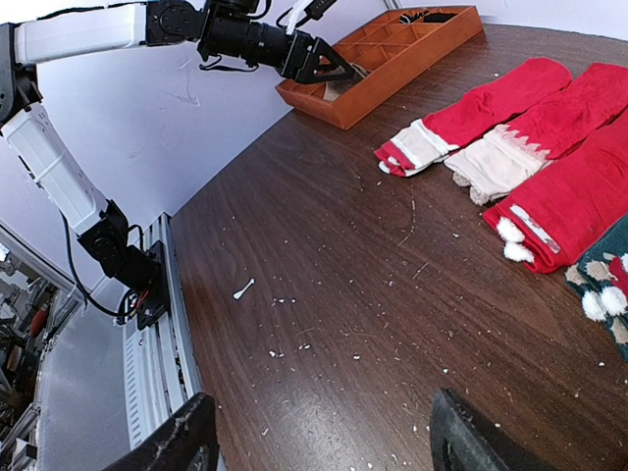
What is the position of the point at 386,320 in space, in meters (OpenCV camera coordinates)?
(0.054, 0.070, 0.258)

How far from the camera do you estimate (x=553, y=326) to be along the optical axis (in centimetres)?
18.0

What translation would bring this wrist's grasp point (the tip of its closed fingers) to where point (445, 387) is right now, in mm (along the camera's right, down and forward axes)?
(85, 50, 107)

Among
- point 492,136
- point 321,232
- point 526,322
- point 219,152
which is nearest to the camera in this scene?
point 526,322

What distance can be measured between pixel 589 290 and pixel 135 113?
0.727 meters

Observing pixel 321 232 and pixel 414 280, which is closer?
pixel 414 280

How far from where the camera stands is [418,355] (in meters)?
0.225

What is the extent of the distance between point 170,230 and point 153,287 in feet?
0.540

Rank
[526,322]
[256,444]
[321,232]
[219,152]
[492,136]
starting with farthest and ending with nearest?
[219,152] > [321,232] > [492,136] > [256,444] > [526,322]

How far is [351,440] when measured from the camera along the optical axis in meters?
0.207

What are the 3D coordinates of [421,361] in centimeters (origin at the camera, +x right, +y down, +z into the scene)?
(7.4, 9.3, 22.1)

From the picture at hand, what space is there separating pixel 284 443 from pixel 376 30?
69.0 cm

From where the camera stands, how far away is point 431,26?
47.6 centimetres

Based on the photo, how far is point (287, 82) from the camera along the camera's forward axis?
0.629 m

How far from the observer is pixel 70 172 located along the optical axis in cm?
35.3

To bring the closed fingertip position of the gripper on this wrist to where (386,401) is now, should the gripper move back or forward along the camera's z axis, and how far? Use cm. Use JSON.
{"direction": "forward", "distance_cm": 12.2}

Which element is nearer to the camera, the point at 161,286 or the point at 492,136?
the point at 492,136

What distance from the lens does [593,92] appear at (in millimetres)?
255

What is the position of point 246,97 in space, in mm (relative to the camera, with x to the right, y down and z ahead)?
(-153, -287, 659)

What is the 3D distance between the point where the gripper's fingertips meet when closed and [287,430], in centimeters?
18.0

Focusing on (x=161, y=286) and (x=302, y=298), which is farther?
(x=161, y=286)

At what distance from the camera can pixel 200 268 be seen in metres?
0.458

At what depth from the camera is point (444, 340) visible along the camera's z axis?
0.727 feet

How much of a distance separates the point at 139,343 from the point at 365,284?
0.344m

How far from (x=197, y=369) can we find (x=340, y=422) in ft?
0.617

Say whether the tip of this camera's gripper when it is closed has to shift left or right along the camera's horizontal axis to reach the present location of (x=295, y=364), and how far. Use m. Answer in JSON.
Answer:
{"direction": "left", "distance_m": 0.022}

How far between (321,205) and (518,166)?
226mm
